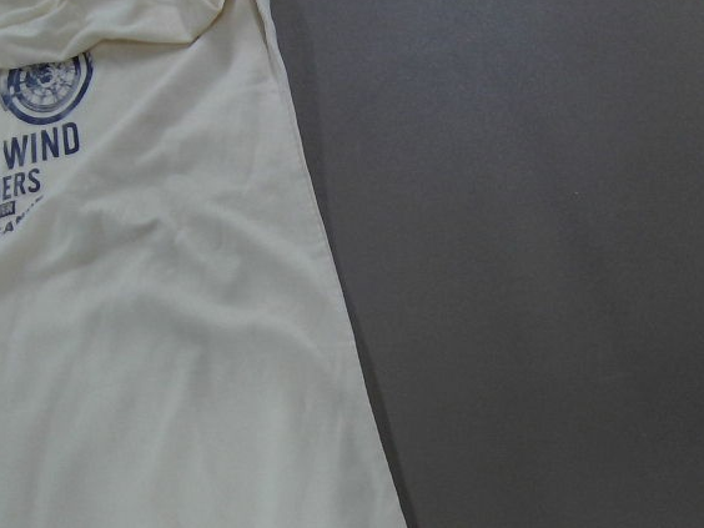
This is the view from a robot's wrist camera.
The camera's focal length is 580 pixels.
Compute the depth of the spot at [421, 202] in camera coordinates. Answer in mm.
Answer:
258 millimetres
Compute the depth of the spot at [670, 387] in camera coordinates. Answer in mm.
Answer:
228 millimetres
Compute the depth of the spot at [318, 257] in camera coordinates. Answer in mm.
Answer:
258 millimetres
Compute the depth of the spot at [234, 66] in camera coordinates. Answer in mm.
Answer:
284 millimetres
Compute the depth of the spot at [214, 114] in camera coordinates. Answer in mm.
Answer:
280 millimetres
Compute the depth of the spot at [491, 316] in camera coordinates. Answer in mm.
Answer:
244 millimetres
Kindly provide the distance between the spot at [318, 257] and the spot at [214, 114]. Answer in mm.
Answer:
89 millimetres
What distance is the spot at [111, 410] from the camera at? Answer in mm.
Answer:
258 millimetres
